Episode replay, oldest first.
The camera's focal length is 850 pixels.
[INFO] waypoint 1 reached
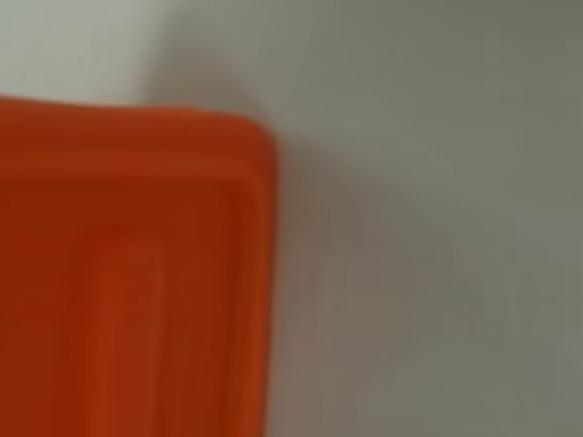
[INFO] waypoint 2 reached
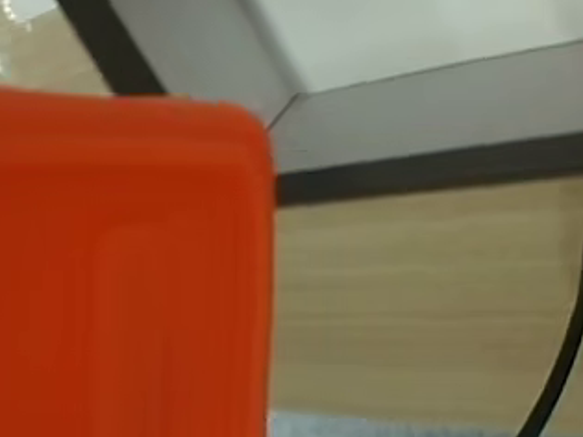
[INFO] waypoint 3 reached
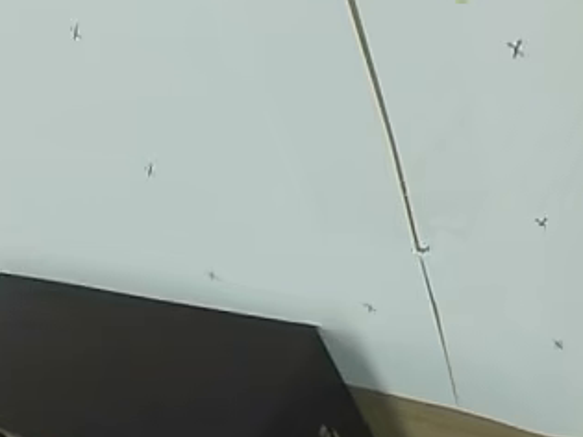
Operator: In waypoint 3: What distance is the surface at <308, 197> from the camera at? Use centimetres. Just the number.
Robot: 20.1
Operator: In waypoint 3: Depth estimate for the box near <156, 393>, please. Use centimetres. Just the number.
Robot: 24.5
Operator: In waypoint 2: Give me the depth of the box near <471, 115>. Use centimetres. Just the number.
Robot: 22.0
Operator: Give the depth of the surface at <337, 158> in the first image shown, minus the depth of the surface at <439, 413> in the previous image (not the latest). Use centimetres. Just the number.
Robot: -29.1
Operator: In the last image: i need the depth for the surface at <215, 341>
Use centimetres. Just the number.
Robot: 25.3
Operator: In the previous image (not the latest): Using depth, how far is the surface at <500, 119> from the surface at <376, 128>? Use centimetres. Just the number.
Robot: 4.0
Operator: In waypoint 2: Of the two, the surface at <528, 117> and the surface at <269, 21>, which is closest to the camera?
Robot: surface at <528, 117>
